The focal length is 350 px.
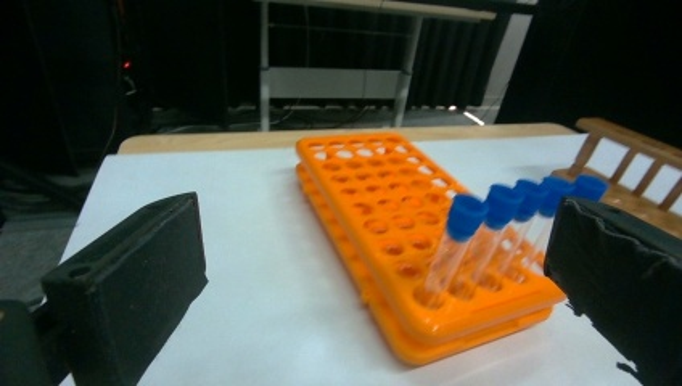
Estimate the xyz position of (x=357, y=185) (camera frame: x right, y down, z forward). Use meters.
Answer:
(0.014, -0.007, 0.298)

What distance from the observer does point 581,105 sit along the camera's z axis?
124.0 cm

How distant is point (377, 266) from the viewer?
221mm

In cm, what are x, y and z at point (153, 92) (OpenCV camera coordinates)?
(-100.5, -54.3, 186.2)

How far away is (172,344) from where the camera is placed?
0.21 m

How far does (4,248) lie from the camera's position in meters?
1.08

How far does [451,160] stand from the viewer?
0.48 m

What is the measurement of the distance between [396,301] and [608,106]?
1316 millimetres

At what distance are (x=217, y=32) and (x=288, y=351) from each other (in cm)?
153.6

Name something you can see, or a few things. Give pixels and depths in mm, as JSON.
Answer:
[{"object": "tubes", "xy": [491, 234], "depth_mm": 177}]

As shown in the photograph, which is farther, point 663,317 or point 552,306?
point 552,306

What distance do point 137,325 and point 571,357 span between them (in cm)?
27.1

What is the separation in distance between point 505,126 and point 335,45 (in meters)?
1.59

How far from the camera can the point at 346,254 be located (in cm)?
26.3

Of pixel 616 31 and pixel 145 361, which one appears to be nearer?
pixel 145 361

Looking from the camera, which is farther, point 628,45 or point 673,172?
point 628,45

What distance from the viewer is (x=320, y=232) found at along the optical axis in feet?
1.04

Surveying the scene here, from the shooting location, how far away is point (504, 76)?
2.63 meters
